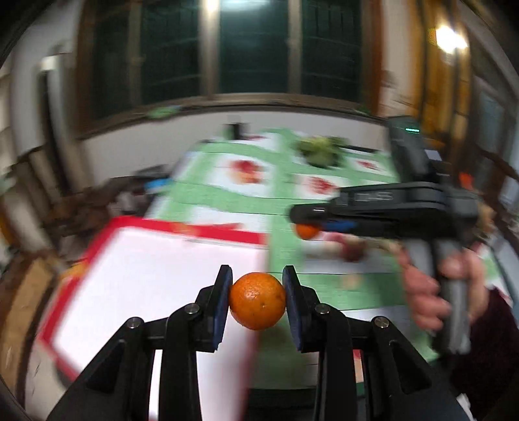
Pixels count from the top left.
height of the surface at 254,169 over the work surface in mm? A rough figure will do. around 22 millimetres
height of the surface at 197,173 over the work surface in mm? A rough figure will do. around 35 millimetres
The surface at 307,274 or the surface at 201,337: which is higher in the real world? the surface at 201,337
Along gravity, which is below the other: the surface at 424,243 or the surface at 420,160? the surface at 424,243
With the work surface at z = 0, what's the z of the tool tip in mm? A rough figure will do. around 109 millimetres
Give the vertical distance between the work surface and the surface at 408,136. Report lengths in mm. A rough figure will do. around 197 millimetres
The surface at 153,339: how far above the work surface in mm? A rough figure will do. around 137 millimetres
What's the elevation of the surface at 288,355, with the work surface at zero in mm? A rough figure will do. around 0 millimetres
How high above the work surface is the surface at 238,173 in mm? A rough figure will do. around 24 millimetres
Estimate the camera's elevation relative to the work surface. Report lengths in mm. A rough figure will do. around 216 millimetres
